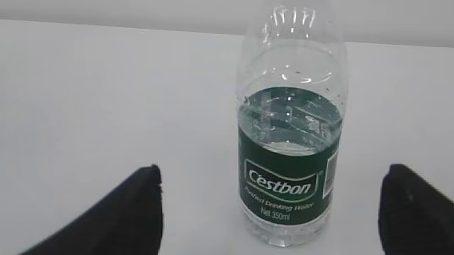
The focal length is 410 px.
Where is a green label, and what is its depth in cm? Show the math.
Position in the image: (286, 190)
Edges: (239, 174), (332, 184)
Apparent size = √((332 − 239)² + (184 − 174)²) = 94 px
Real size ≈ 5.3 cm
Distance = focal length × real size ÷ apparent size = 410 × 5.3 ÷ 94 = 23.1 cm
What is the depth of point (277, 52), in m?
0.195
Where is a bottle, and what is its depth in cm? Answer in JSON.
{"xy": [292, 74], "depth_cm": 19.4}
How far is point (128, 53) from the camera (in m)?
0.452
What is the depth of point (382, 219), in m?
0.118
